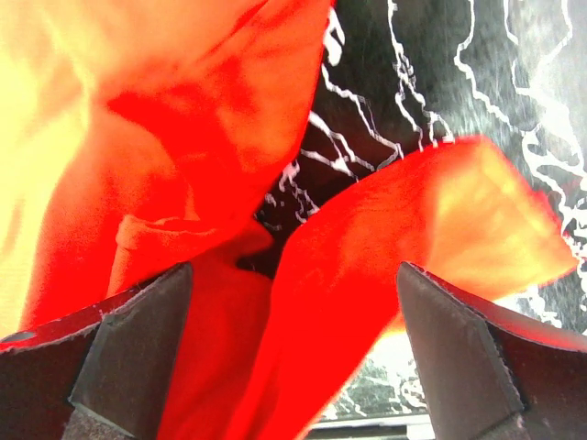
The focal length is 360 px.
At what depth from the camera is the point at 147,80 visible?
0.20 m

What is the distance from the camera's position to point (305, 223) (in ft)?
0.78

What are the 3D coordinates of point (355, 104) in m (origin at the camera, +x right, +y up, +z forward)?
(0.033, 0.068, 0.202)

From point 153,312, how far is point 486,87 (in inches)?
7.37

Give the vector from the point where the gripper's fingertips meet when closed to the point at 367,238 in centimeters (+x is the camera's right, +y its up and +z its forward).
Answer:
(4.4, 1.0, 7.0)

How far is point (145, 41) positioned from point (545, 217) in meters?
0.25

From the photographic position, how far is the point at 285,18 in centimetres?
18.4

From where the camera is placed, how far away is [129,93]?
207 mm

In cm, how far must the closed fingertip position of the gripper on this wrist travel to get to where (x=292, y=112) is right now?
10.5

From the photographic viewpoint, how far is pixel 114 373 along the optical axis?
8.6 centimetres

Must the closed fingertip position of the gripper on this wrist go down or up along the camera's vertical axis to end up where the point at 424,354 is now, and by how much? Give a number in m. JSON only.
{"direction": "down", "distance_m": 0.024}

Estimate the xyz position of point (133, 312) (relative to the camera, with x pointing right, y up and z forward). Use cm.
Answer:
(-4.4, -2.4, 9.6)

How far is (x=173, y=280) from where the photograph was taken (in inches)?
5.02

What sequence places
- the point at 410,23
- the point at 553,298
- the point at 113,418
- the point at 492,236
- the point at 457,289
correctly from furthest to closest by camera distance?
the point at 553,298, the point at 492,236, the point at 410,23, the point at 457,289, the point at 113,418

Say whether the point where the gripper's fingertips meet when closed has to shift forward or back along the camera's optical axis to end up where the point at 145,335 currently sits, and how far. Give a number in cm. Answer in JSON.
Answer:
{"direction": "back", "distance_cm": 4.5}

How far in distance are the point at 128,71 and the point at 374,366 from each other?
305mm

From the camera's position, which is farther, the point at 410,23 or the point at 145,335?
the point at 410,23

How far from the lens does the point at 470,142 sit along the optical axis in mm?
200

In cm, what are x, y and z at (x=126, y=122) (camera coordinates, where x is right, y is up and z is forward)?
(-10.1, 6.0, 21.1)

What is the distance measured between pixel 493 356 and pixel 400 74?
156mm

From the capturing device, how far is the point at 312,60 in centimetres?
19.4

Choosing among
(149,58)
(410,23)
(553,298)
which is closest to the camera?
(410,23)

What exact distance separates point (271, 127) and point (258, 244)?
0.09 m

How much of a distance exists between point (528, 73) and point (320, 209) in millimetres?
134

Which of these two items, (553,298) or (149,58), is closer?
(149,58)

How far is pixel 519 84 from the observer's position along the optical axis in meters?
0.18

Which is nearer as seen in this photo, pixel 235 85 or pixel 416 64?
pixel 416 64
